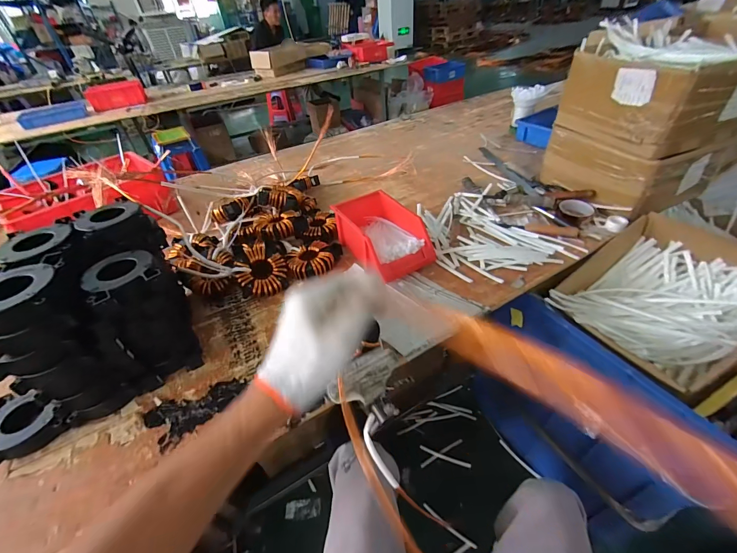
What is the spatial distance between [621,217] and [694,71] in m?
0.340

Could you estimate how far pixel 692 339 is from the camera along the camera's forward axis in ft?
2.470

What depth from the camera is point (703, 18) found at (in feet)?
3.941

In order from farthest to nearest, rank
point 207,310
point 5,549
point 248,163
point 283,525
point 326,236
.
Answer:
point 248,163
point 283,525
point 326,236
point 207,310
point 5,549

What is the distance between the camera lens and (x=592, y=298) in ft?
2.764

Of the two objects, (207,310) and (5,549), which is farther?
(207,310)

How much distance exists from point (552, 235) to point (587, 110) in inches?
14.60

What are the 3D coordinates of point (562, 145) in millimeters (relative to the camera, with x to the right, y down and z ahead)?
(611, -411, 1024)

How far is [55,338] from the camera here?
486 millimetres

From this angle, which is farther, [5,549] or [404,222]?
[404,222]

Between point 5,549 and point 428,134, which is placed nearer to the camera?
point 5,549

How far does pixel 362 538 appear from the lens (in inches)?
20.22

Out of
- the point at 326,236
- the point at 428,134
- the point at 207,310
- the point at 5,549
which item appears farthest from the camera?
the point at 428,134

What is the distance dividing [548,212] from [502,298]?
0.405m

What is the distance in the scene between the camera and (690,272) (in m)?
0.837

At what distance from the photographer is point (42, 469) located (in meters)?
0.519

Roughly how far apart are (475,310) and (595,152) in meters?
0.643

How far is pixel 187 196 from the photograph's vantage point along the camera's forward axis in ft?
3.725

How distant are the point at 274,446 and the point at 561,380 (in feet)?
3.165

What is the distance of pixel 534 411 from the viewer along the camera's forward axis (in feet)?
3.401

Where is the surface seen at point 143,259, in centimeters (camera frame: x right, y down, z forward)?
(-39.3, -2.9, 56.8)

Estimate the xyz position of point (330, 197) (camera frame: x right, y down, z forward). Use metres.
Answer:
(-0.132, -0.273, 1.128)

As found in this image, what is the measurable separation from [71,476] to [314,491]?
0.831 meters
